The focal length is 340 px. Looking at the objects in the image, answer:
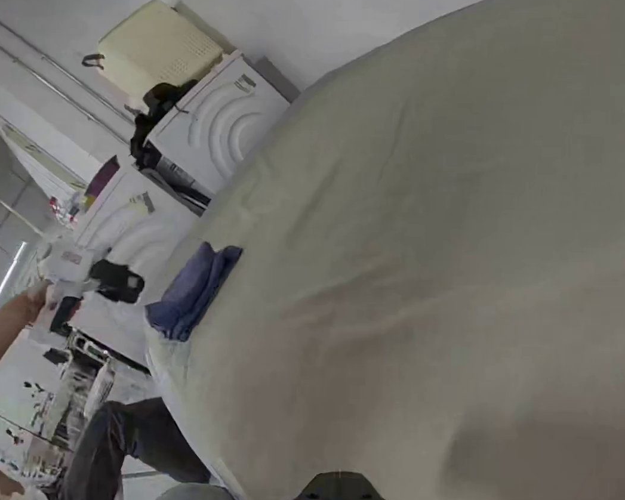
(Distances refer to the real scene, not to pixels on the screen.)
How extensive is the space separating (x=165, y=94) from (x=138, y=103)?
27.7 cm

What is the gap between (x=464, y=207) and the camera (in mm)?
239

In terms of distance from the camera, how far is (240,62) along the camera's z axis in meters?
1.358

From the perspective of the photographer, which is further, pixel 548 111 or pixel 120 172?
pixel 120 172

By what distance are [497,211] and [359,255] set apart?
12.5cm

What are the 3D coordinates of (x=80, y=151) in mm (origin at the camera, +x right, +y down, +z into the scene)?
(-1421, -679, 1780)

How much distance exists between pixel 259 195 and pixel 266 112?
0.886 meters

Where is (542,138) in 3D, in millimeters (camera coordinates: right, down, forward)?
(176, -98, 222)

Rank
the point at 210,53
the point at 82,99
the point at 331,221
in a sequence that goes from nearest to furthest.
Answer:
the point at 331,221
the point at 210,53
the point at 82,99

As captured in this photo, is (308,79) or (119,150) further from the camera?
(119,150)

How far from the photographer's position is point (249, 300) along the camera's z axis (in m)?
0.414

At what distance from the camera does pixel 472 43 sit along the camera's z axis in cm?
46.2

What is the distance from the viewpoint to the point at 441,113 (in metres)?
0.360

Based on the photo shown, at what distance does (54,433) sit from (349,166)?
201.70 inches

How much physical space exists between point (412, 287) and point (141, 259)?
1094 millimetres

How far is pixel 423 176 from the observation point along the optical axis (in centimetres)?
30.2

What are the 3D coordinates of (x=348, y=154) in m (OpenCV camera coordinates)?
(0.048, -0.134, 0.466)

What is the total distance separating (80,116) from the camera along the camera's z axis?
1719 millimetres

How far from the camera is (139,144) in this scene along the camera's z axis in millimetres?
1199

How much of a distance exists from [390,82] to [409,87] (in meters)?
0.106

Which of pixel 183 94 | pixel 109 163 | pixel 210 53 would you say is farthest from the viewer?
pixel 210 53

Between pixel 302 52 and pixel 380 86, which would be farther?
pixel 302 52

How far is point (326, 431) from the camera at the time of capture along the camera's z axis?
21.0 centimetres
